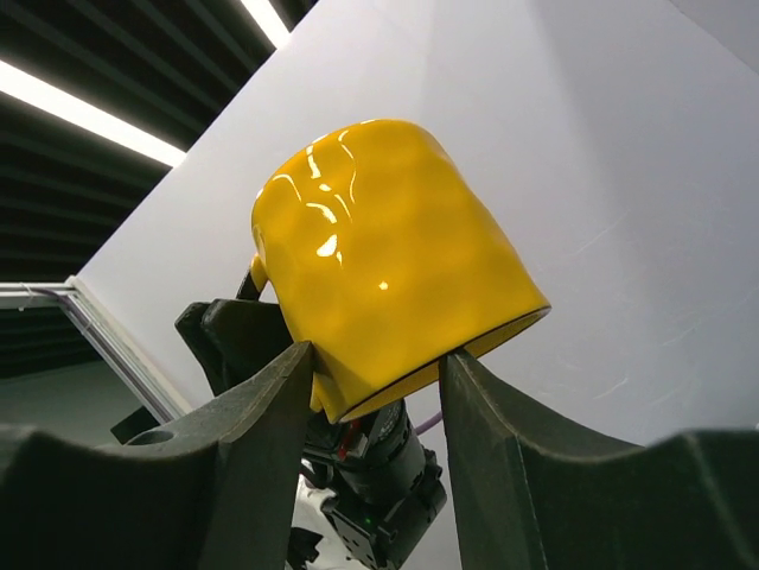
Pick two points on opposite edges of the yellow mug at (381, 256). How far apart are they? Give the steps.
True size ≈ 7.4 cm
Edges: (283, 311), (479, 203)
Size in the image = √((479 − 283)² + (311 − 203)²) = 224 px
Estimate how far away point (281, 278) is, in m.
0.155
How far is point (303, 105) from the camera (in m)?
0.811
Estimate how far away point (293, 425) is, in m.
0.116
